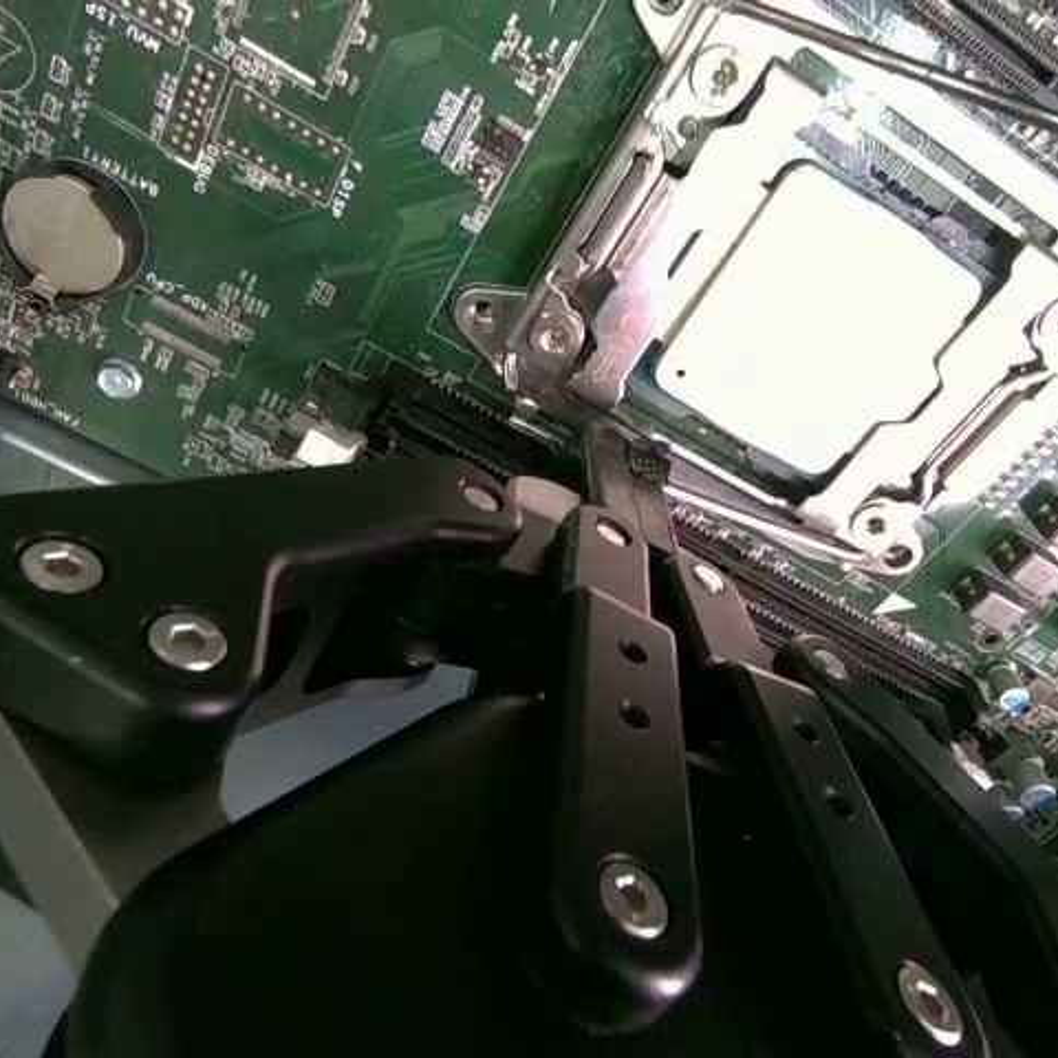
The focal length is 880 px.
For a narrow frame that holds only half the photo, right or left, which half should go in so the part of the cpu cover at (1048, 311) is excluded? Left.
Which way should I slide the crop box to centre the coin battery at (67, 232), left or right? Left.
